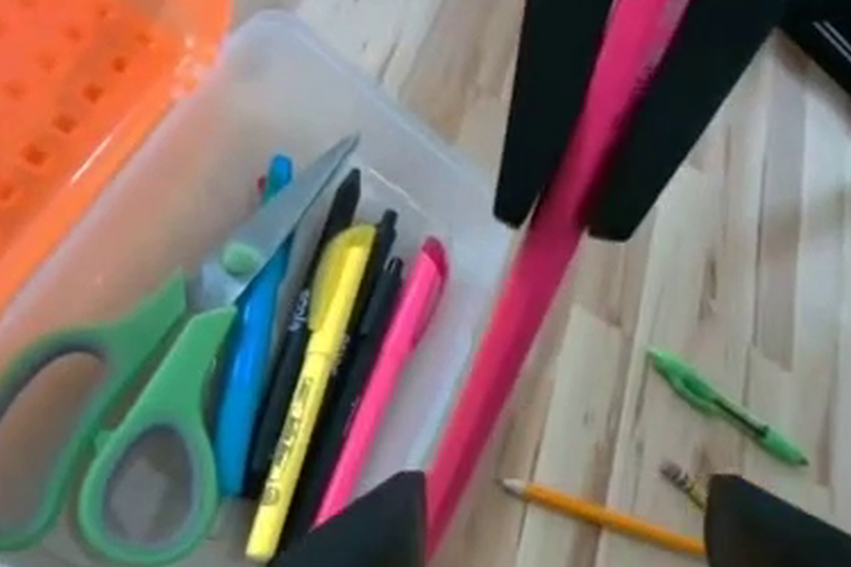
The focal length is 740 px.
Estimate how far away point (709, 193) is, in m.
0.473
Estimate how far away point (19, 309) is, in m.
0.225
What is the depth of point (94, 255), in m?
0.248
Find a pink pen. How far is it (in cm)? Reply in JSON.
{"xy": [427, 273], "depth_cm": 31.8}
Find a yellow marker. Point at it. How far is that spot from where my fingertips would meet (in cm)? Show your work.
Where the fingertips would meet: at (579, 513), depth ≈ 11.0 cm
Yellow marker: at (348, 255), depth ≈ 29.0 cm
Forward = object depth − fingertip depth = 29.0 − 11.0 = 18.0 cm
Right of the fingertips ≈ -7.4 cm
Down from the fingertips ≈ -7.0 cm
Distance = √(forward² + right² + down²) = √(18.0² + (-7.4)² + (-7.0)²) = 20.7 cm
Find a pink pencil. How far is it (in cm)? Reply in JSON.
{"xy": [650, 5], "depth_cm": 8.6}
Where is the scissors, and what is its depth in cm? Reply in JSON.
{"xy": [171, 334], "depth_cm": 24.5}
